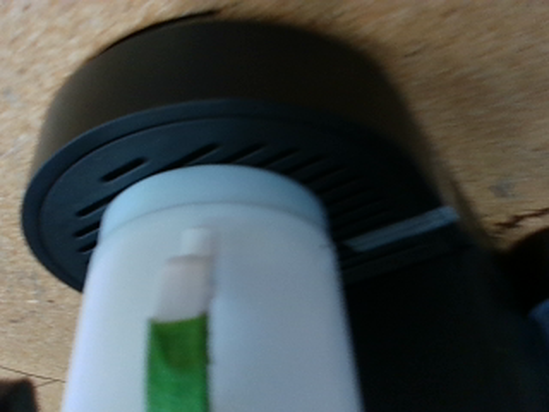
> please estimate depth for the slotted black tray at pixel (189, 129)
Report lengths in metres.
0.118 metres.
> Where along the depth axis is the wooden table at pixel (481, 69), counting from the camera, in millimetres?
149 millimetres.
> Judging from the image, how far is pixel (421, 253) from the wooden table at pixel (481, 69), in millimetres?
61 millimetres.
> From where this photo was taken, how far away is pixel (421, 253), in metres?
0.175 metres.
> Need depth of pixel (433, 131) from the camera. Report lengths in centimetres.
17.0 centimetres.
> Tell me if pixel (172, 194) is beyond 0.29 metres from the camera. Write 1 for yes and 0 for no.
0
